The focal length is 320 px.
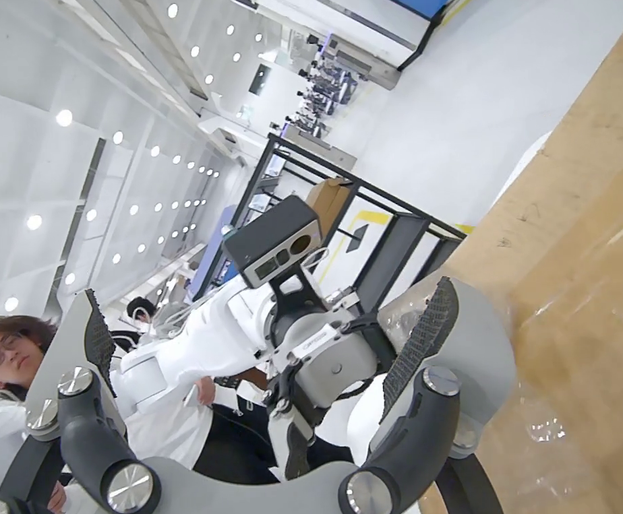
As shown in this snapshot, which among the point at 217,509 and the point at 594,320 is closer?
the point at 217,509

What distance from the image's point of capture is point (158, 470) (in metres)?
0.057

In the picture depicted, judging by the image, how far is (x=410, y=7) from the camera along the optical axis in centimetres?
358.7

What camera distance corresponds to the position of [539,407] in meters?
0.167

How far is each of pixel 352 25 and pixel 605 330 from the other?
435.1 centimetres

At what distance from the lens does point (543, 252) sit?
0.212m

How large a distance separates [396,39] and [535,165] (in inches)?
163.84

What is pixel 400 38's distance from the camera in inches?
143.30

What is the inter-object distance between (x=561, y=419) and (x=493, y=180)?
168.4 centimetres

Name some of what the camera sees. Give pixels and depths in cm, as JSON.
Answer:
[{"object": "box", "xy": [607, 302], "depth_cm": 16.0}]

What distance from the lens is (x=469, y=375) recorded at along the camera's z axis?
8.3cm

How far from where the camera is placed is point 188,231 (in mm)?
5945

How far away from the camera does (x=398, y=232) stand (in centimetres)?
156.1

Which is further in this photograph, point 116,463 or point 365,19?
point 365,19

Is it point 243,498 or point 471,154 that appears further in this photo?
point 471,154

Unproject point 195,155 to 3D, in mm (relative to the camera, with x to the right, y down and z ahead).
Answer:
(-2225, -1913, 5866)

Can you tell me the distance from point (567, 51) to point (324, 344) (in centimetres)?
197.0

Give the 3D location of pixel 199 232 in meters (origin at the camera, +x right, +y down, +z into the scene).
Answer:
(-2.191, -0.481, 5.988)
